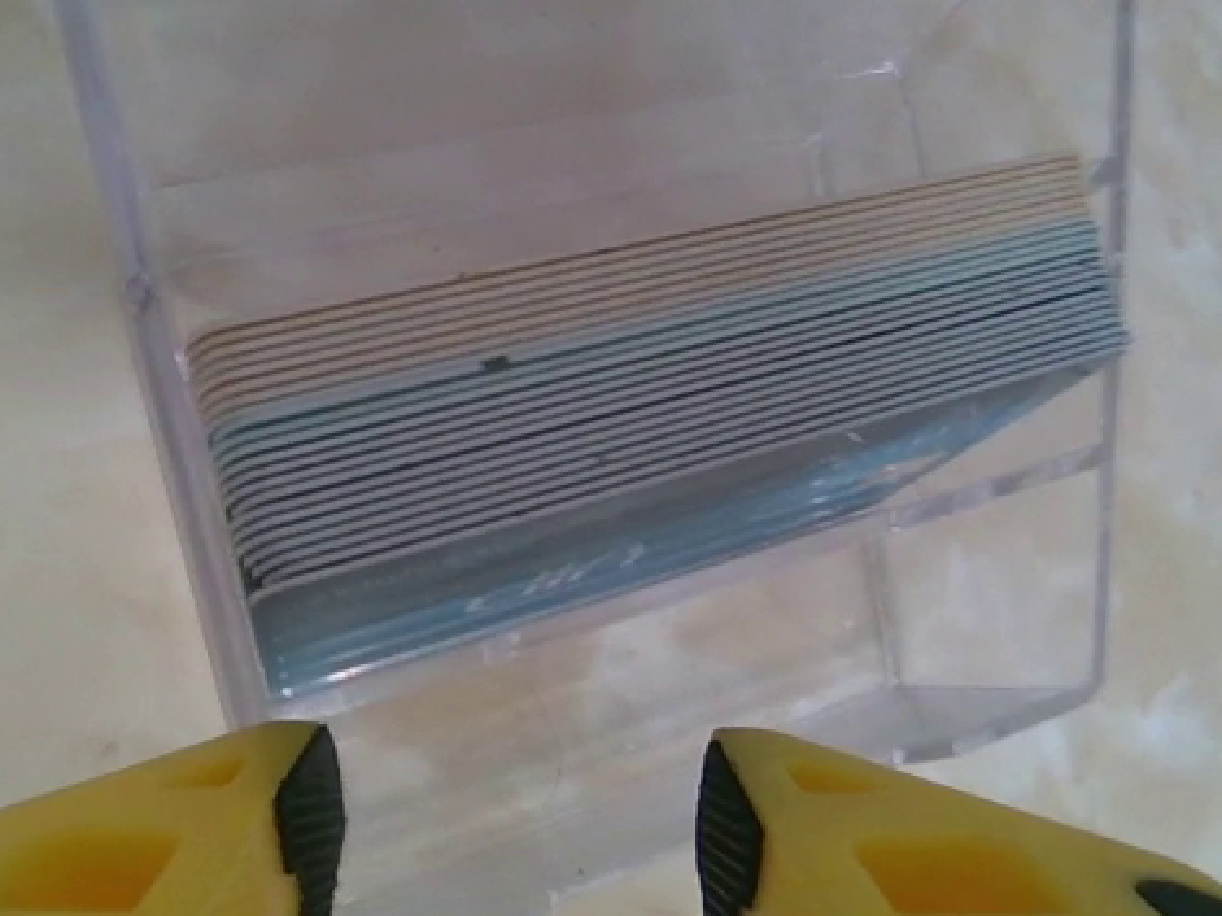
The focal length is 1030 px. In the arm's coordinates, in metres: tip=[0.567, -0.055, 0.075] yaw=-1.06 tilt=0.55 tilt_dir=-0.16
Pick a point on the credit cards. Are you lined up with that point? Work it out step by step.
Credit cards: pixel (657, 380)
Where the gripper would land: (377, 626)
Offset right in the image ≈ 0.011 m
Offset up in the image ≈ 0.036 m
Image right, in the arm's axes = (cos(yaw), sin(yaw)) = (cos(-1.06), sin(-1.06)) = (0.489, -0.872)
Image up, in the arm's axes = (-sin(yaw), cos(yaw)) = (0.872, 0.489)
Move = offset right · image right + offset up · image up = 0.011 · (0.489, -0.872) + 0.036 · (0.872, 0.489) = (0.037, 0.008) m
New position = tip + move = (0.567, -0.055) + (0.037, 0.008) = (0.604, -0.047) m
Length of the move = √(0.037² + 0.008²) = 0.038 m
Lined up (within 0.02 m)? 0.038 ≥ 0.02, so no
